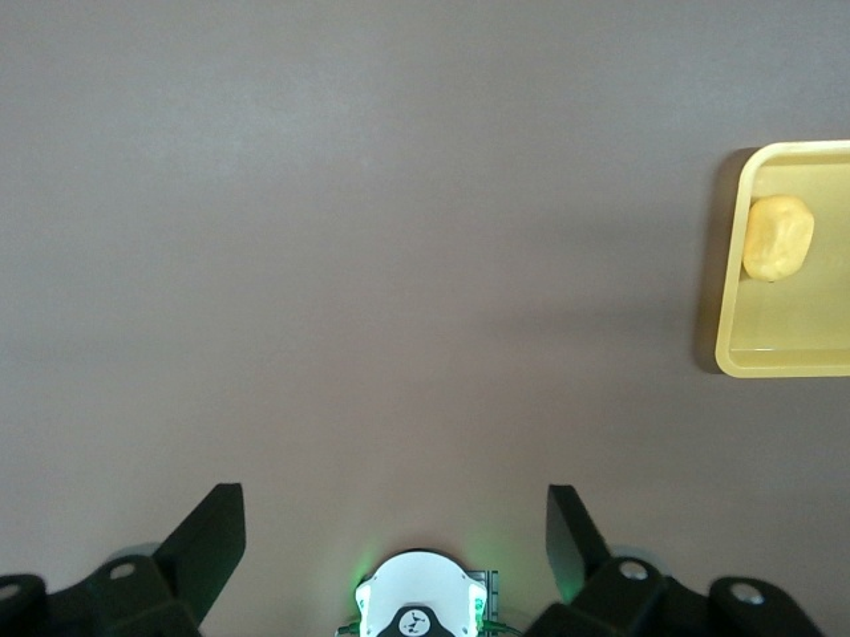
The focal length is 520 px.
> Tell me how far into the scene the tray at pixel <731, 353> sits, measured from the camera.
60.5 centimeters
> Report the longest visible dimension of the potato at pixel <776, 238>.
9.2 centimeters
